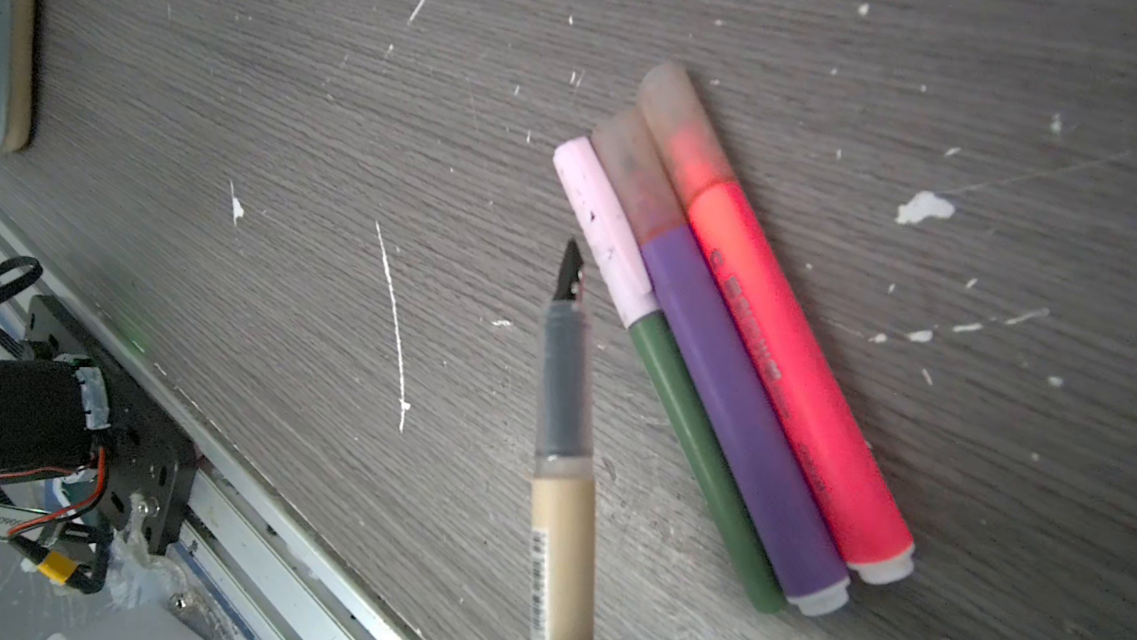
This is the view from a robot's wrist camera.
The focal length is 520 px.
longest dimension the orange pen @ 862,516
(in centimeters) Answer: It comes to about 13.4 cm.
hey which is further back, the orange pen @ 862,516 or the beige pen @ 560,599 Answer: The orange pen lies farther out.
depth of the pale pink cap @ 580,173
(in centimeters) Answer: Looks like 15.1 cm.
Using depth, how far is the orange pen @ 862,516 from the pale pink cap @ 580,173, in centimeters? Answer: 11.2 cm or so.
